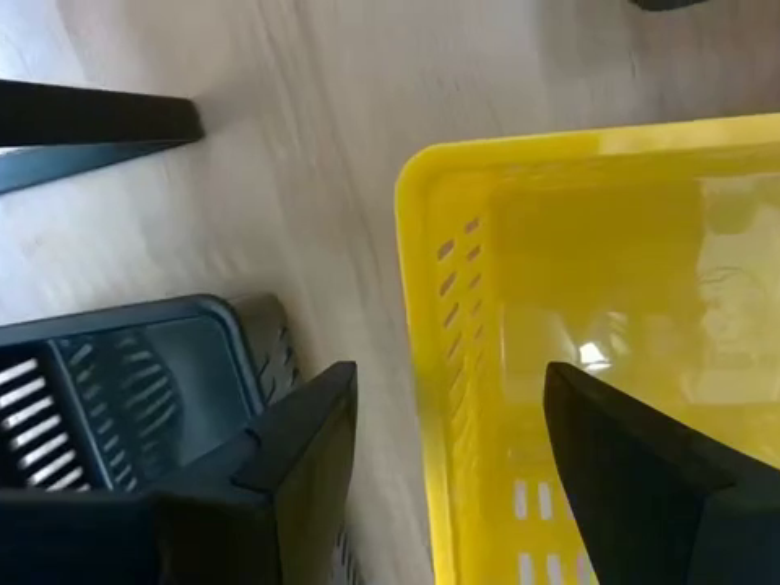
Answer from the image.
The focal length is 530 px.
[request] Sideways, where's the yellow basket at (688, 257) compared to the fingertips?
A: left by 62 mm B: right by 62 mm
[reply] B: right by 62 mm
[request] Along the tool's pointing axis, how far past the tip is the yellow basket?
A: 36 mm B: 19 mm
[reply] A: 36 mm
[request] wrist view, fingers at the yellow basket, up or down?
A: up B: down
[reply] A: up
